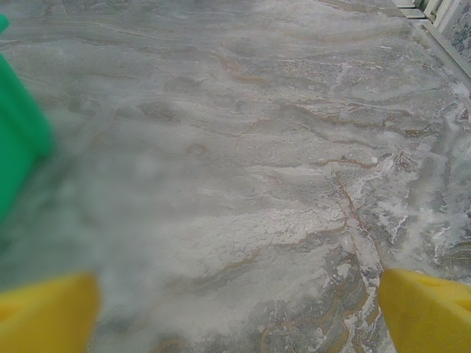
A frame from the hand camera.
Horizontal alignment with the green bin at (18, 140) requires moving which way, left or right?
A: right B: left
B
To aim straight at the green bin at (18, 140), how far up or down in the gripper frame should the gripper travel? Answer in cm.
Up: 1.8 centimeters
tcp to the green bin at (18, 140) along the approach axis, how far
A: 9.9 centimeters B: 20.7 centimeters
A
